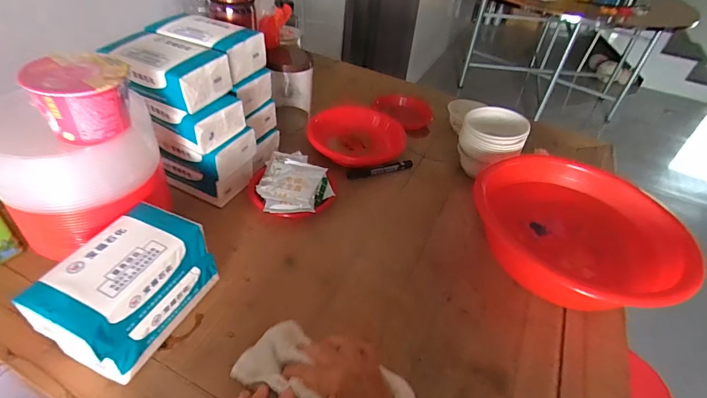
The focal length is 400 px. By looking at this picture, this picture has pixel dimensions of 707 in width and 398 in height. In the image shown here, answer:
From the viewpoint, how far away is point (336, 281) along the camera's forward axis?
1.790ft

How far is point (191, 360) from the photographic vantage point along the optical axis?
0.454 m

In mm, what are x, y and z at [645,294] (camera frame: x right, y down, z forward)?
(366, 120, 496)

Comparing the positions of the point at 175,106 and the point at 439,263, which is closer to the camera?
the point at 175,106

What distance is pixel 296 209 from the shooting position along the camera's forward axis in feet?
2.022

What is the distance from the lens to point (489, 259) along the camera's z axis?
0.600m

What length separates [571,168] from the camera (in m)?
0.672

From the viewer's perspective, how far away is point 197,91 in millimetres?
526

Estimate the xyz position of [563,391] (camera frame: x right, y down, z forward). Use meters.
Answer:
(0.250, 0.229, 0.471)

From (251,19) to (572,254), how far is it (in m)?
0.658

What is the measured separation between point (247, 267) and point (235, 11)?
43.7cm

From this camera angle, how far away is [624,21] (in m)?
2.245

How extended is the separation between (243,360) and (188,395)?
0.216 ft

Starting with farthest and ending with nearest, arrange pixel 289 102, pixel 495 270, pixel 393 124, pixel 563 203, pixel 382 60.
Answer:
1. pixel 382 60
2. pixel 289 102
3. pixel 393 124
4. pixel 563 203
5. pixel 495 270

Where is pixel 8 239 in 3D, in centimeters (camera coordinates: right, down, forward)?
(-45.4, 5.4, 52.2)

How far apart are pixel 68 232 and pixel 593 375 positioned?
2.188 ft

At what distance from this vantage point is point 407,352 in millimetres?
477

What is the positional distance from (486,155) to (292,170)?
0.357 meters

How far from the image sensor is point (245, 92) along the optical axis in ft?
2.045

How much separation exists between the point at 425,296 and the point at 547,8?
7.421 feet

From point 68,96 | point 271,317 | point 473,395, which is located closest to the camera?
point 68,96

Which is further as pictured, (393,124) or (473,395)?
(393,124)

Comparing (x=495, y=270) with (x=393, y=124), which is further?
(x=393, y=124)
